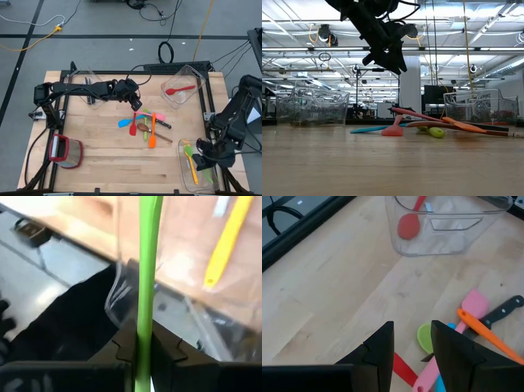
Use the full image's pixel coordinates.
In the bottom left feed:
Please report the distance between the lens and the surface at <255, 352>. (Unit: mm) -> 215 mm
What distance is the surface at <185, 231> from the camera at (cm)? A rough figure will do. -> 21 cm
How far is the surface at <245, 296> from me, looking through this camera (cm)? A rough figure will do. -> 22 cm
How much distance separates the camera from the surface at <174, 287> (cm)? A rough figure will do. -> 28 cm
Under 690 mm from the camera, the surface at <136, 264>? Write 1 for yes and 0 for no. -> 1
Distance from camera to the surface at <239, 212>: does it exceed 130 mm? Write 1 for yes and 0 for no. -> 1
